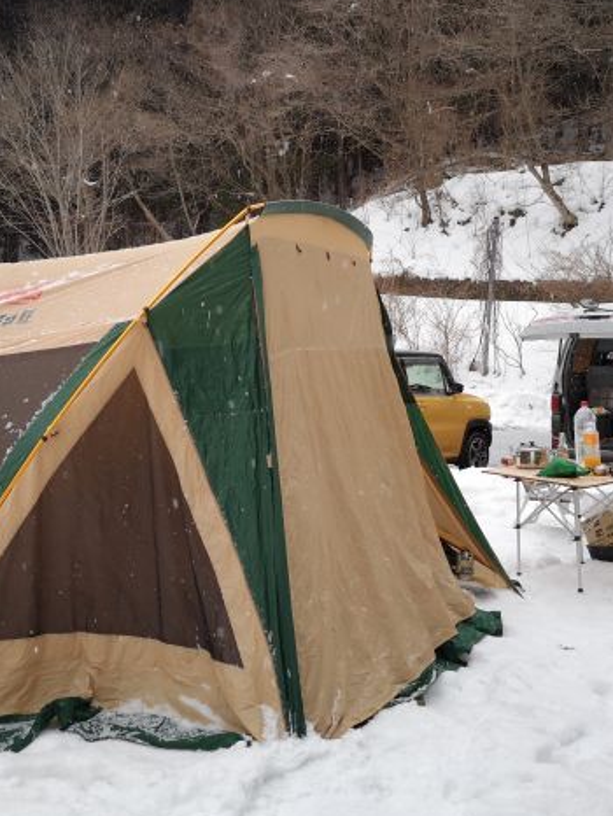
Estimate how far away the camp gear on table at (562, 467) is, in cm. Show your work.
Edges: (538, 471), (587, 471)
Actual size ≈ 33.3 cm
Size in the image = 587 - 538 = 49 px
Focal length ≈ 860 px
Distance from the camera = focal length × actual size / size in the image = 860 × 33.3 / 49 = 584.4 cm
